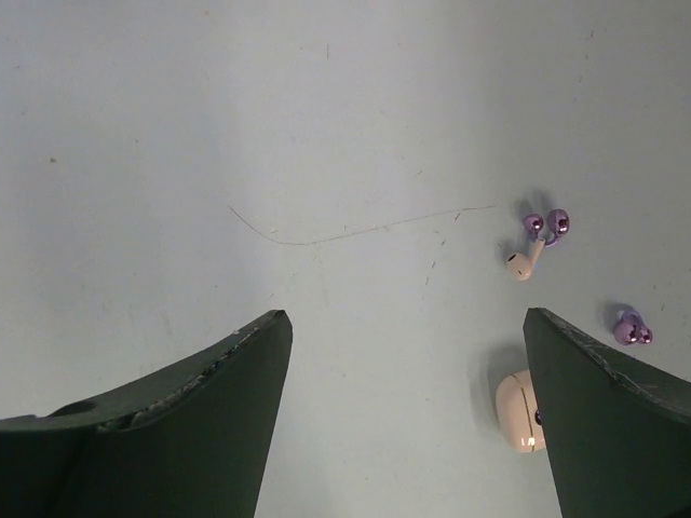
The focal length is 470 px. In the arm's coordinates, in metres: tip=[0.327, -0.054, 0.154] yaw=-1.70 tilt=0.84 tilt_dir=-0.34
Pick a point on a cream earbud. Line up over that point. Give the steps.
Cream earbud: pixel (520, 264)
Spot straight below the gripper: (357, 278)
Offset right in the picture ≈ 0.107 m
Offset up in the picture ≈ 0.007 m
Picture right, in the arm's axes = (cos(yaw), sin(yaw)) = (cos(-1.70), sin(-1.70)) = (-0.129, -0.992)
Picture up, in the arm's axes = (-sin(yaw), cos(yaw)) = (0.992, -0.129)
Move = offset right × picture right + offset up × picture up = 0.107 × (-0.129, -0.992) + 0.007 × (0.992, -0.129) = (-0.007, -0.107) m
New position = tip + move = (0.327, -0.054) + (-0.007, -0.107) = (0.320, -0.161) m
Distance to move = √((-0.007)² + (-0.107)²) = 0.107 m
Lined up before the move (within 0.02 m)? 0.107 ≥ 0.02, so no
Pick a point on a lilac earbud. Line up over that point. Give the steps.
Lilac earbud: pixel (632, 331)
Spot straight below the gripper: (357, 278)
Offset right in the picture ≈ 0.193 m
Offset up in the picture ≈ -0.043 m
Picture right, in the arm's axes = (cos(yaw), sin(yaw)) = (cos(-1.70), sin(-1.70)) = (-0.129, -0.992)
Picture up, in the arm's axes = (-sin(yaw), cos(yaw)) = (0.992, -0.129)
Move = offset right × picture right + offset up × picture up = 0.193 × (-0.129, -0.992) + (-0.043) × (0.992, -0.129) = (-0.068, -0.186) m
New position = tip + move = (0.327, -0.054) + (-0.068, -0.186) = (0.259, -0.240) m
Distance to move = √((-0.068)² + (-0.186)²) = 0.198 m
Lined up before the move (within 0.02 m)? 0.198 ≥ 0.02, so no
